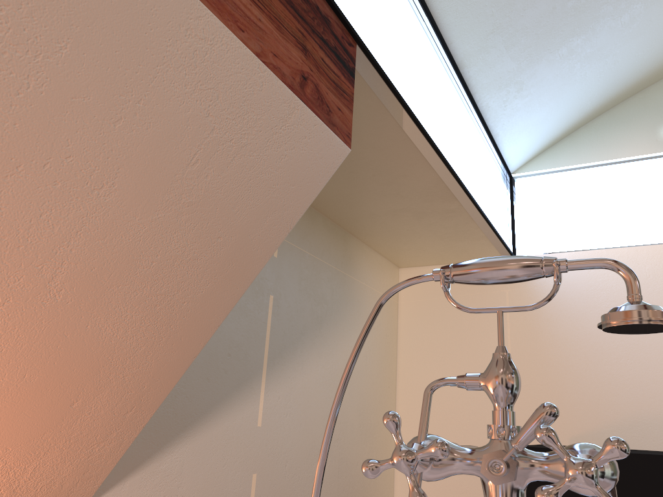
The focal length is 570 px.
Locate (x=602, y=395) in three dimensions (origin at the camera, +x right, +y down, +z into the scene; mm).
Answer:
(1550, 711, 3282)

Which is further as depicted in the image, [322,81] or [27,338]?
[322,81]

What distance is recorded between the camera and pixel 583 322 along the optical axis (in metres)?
3.44

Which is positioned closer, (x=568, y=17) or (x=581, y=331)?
(x=568, y=17)

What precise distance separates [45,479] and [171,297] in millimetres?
586

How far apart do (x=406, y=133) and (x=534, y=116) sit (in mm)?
1625

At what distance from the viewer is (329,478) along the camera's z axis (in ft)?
9.72

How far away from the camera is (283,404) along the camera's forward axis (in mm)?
2626

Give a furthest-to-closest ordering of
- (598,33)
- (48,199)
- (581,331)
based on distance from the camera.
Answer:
(581,331)
(598,33)
(48,199)

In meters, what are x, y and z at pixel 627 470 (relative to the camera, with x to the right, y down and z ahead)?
(1.13, 0.76, 2.19)

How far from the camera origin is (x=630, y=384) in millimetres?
3233

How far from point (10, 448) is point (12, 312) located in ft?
1.33

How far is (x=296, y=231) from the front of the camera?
2.86 m

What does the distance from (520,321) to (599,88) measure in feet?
4.95

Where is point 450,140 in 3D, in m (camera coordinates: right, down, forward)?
(0.57, -0.63, 2.75)

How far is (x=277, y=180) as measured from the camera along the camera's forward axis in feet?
4.75

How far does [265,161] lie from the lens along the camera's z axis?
1384 millimetres

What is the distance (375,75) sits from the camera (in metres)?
1.87

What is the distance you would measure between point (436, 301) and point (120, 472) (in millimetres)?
2556

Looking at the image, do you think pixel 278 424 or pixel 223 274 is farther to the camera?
pixel 278 424

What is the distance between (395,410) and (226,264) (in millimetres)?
2606

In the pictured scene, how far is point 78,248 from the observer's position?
1151 millimetres

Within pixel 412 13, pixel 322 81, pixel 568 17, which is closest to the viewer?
pixel 322 81
